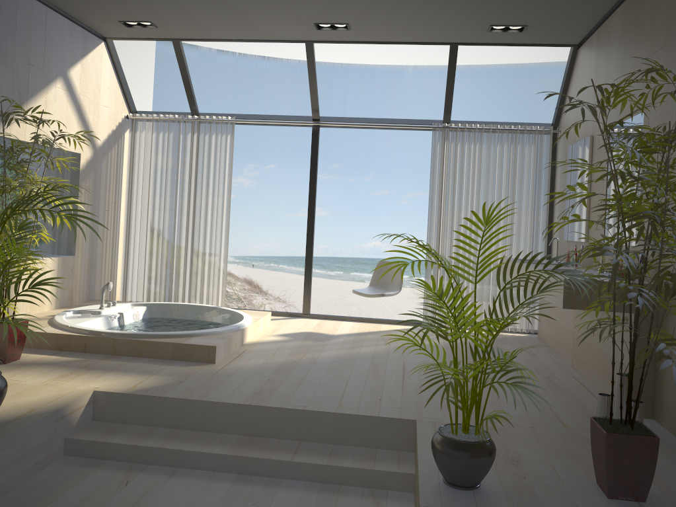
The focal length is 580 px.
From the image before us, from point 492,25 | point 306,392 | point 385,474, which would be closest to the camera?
point 385,474

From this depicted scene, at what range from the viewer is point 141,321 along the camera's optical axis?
5483 mm

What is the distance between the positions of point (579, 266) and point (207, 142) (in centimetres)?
389

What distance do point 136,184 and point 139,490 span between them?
166 inches

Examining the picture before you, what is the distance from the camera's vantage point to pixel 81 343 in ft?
14.0

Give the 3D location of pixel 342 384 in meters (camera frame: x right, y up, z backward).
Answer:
(0.03, -0.84, -3.80)

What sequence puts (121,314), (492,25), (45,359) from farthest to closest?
1. (121,314)
2. (492,25)
3. (45,359)

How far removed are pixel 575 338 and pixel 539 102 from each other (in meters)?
12.2

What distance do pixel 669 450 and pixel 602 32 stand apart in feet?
10.5

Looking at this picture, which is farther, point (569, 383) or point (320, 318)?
point (320, 318)

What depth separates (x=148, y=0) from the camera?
4.63 m

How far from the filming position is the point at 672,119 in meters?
3.27

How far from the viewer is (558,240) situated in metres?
5.13

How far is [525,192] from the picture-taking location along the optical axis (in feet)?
19.2

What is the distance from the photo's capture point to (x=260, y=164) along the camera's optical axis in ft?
52.8

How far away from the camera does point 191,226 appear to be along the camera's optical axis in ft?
20.7

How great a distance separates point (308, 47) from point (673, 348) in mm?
4018

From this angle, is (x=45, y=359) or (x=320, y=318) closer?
(x=45, y=359)

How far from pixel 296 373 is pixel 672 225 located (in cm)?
251

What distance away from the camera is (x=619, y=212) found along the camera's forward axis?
2.43 m

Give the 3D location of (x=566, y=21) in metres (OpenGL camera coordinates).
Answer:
(1.85, 1.87, -4.63)

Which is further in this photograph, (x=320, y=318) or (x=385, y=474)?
(x=320, y=318)

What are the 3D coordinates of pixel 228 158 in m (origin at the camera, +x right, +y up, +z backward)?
(-1.18, 1.02, -6.22)
